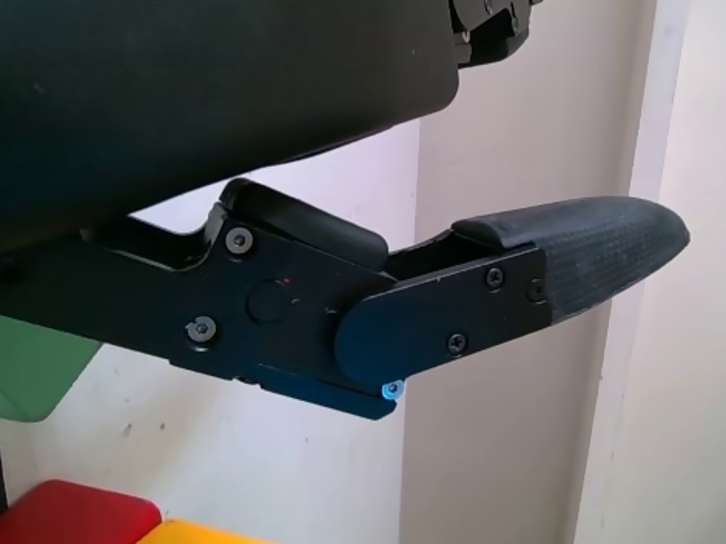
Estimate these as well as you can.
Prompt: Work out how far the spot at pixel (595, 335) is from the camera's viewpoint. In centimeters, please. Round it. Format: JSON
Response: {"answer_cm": 70}

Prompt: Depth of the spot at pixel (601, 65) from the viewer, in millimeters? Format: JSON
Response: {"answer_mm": 701}

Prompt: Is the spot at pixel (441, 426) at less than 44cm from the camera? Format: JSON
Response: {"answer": false}

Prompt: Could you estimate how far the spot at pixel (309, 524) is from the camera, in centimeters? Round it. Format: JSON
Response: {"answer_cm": 46}

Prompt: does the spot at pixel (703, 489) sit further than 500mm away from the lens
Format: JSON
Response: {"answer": true}

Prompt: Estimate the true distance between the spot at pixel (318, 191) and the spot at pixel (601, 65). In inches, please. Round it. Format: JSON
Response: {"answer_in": 19}

